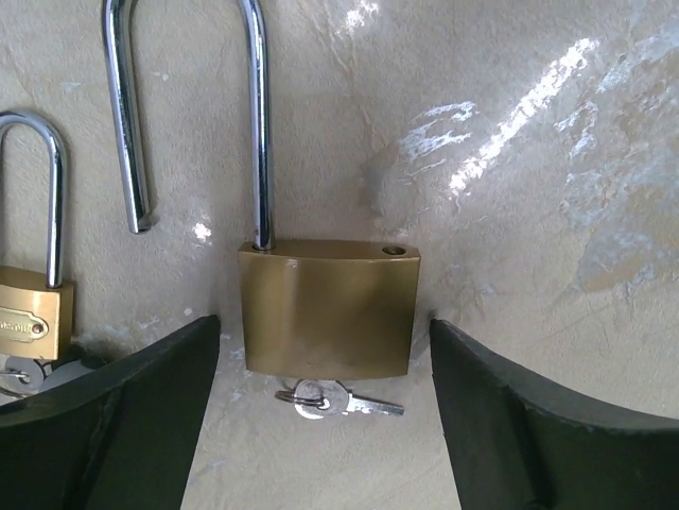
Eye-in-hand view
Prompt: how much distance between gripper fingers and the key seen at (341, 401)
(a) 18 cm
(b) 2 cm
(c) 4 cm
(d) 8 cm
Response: c

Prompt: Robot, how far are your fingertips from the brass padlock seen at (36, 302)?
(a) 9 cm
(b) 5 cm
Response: a

